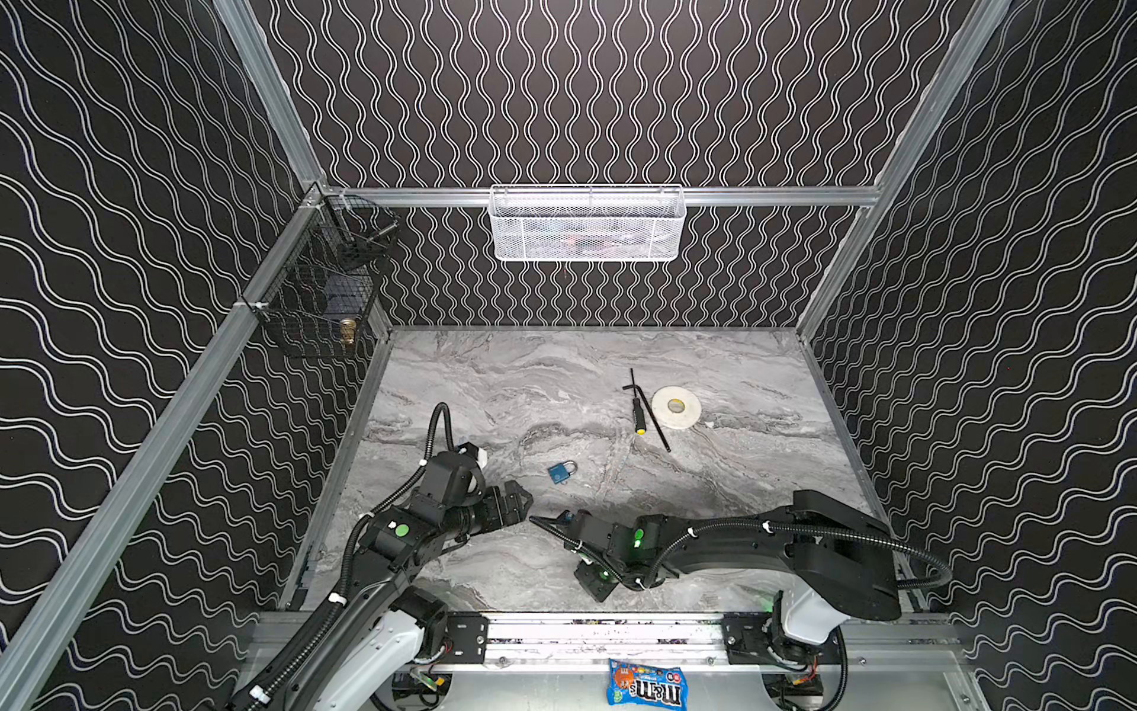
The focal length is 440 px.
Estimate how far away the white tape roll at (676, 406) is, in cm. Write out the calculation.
Physical size ~ 11.9 cm
Edges: (658, 388), (693, 424)
Apparent size = sqrt((693 - 658)**2 + (424 - 388)**2) = 50 px
Depth = focal length * physical size / apparent size = 440 * 11.9 / 50 = 104.7 cm
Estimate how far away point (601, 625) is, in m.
0.78
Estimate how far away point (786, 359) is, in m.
1.17
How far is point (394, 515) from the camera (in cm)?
55.9
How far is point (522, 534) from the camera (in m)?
0.87
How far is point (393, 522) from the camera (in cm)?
54.7
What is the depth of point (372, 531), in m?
0.54
